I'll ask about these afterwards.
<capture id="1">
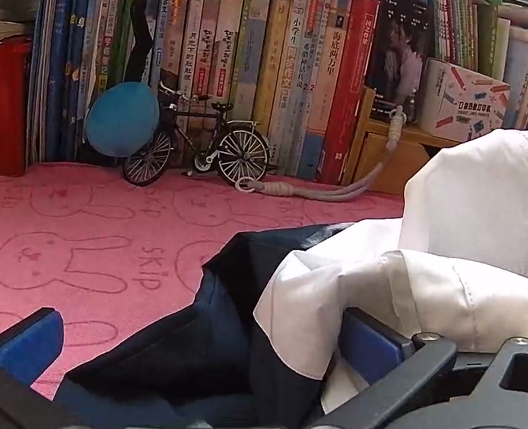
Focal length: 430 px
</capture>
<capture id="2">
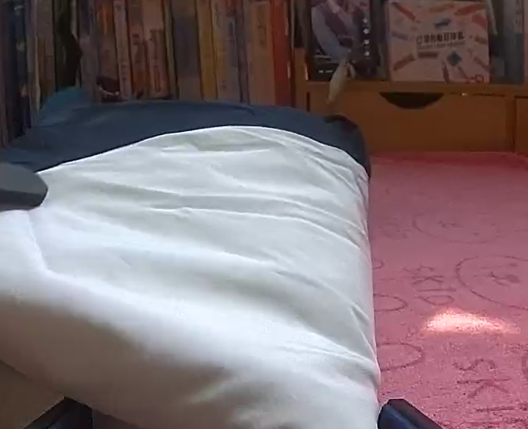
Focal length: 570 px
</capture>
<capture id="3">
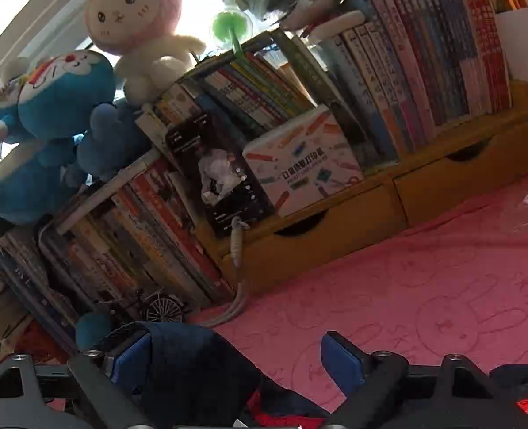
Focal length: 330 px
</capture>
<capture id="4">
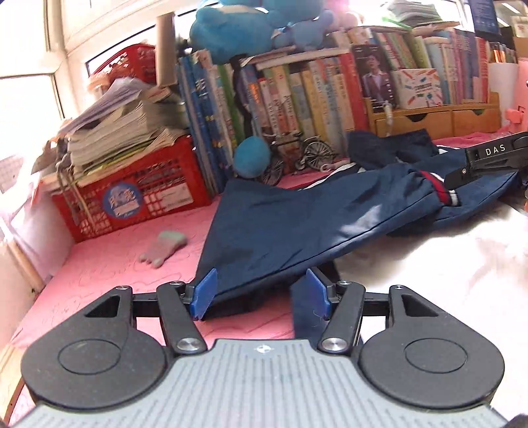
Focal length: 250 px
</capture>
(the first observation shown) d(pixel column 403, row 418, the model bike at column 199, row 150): 15.6 inches
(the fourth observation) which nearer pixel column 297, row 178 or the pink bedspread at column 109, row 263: the pink bedspread at column 109, row 263
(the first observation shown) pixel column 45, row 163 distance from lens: 15.4 inches
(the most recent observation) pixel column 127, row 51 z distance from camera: 13.4 inches
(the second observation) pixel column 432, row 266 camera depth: 11.9 inches
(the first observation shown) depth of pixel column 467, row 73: 18.1 inches
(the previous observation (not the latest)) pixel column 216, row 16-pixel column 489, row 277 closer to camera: pixel column 489, row 277
